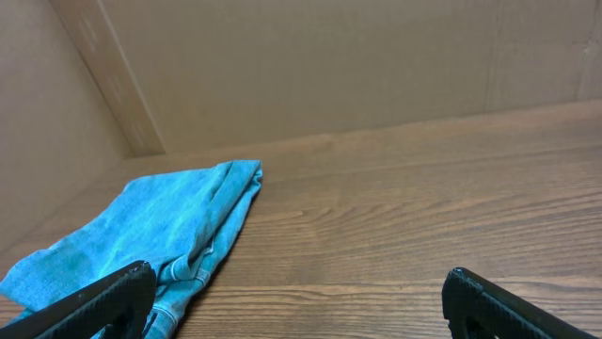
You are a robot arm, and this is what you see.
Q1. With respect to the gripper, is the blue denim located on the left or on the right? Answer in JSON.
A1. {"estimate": "left"}

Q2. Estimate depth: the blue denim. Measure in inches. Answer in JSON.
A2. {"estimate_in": 14.8}

